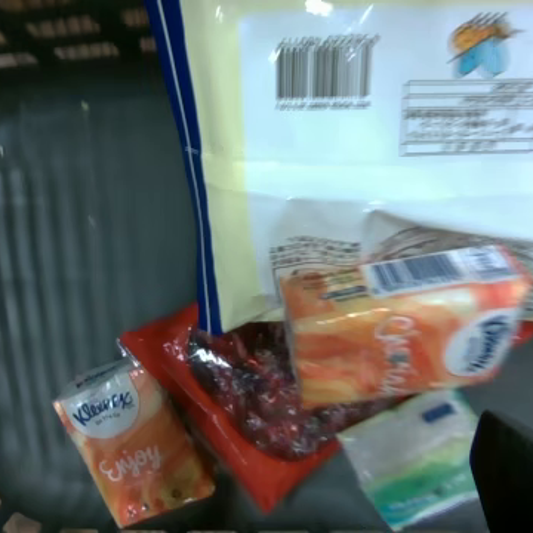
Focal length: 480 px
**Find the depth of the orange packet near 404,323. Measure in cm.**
15.2

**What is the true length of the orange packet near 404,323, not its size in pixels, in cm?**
7.3

